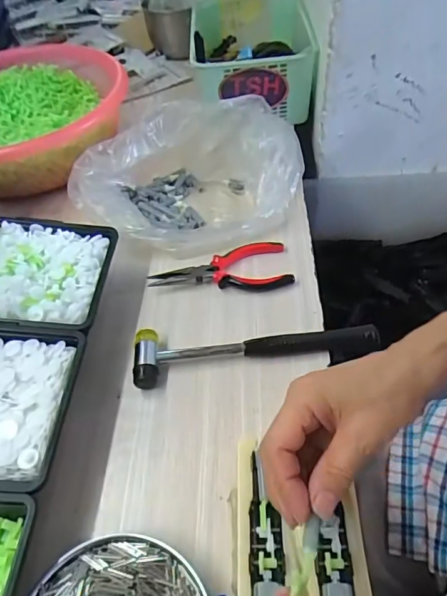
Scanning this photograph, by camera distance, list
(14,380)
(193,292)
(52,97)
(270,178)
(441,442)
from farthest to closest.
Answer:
1. (52,97)
2. (270,178)
3. (193,292)
4. (441,442)
5. (14,380)

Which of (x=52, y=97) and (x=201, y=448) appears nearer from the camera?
(x=201, y=448)

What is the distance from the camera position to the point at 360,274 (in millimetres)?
785

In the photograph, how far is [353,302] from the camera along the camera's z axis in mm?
758

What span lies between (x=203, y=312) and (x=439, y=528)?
0.990ft

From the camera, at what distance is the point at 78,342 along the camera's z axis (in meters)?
0.417

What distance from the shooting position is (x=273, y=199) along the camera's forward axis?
1.862 feet

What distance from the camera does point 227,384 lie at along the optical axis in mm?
430

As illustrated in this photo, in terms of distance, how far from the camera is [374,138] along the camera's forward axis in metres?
0.685

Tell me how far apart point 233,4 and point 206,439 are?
86.9 cm

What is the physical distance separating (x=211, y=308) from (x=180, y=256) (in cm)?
8.3

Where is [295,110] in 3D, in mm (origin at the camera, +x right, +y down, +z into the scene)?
(116, -300, 724)

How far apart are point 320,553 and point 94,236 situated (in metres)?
0.375

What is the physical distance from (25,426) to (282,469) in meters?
0.220

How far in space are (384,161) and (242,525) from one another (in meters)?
0.590

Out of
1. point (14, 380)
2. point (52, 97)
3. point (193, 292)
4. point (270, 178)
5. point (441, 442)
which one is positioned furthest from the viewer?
point (52, 97)

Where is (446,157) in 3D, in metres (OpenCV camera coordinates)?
(0.346, -0.218, 0.703)

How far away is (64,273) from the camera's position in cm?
46.9

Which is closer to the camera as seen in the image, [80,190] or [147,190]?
[80,190]

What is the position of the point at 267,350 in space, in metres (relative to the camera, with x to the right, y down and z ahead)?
(0.044, 0.052, 0.448)

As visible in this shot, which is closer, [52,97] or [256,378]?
[256,378]

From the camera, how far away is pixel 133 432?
0.411 meters

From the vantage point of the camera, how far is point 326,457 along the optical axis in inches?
11.20
